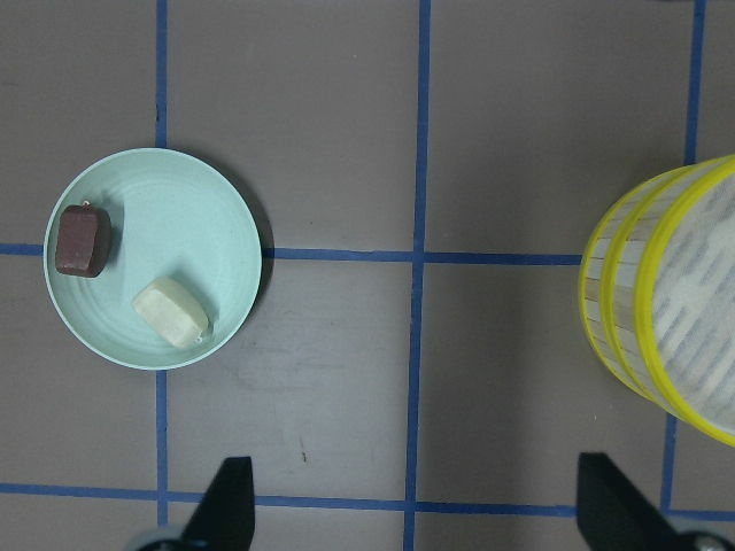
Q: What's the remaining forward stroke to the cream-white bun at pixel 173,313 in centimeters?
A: 30.0 cm
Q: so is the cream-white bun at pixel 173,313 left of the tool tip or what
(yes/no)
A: Yes
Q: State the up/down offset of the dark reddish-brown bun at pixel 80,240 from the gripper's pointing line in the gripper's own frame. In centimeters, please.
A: Up by 5.7 cm
